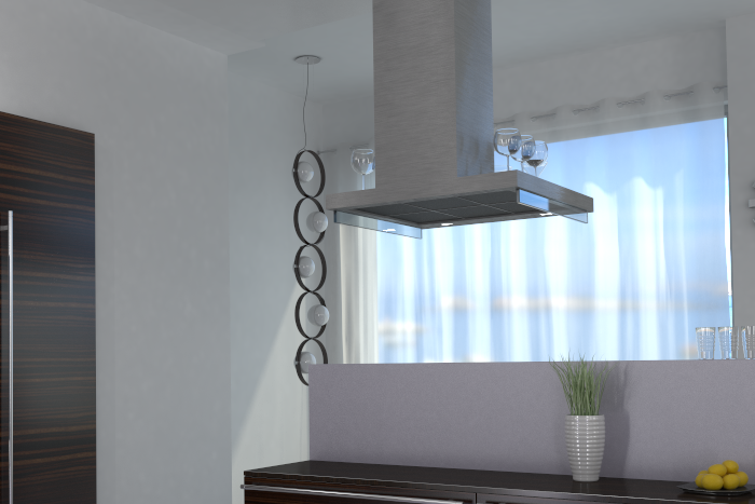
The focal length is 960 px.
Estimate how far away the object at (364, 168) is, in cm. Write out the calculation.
Opposite edges: (362, 148), (362, 189)
True size: about 19.6 cm
Size in pixels = 189 - 148 = 41 px
Depth = focal length * true size / size in pixels = 960 * 19.6 / 41 = 458.9 cm
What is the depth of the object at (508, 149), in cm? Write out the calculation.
Opposite edges: (507, 127), (507, 170)
True size: about 19.2 cm
Size in pixels = 170 - 127 = 43 px
Depth = focal length * true size / size in pixels = 960 * 19.2 / 43 = 428.7 cm
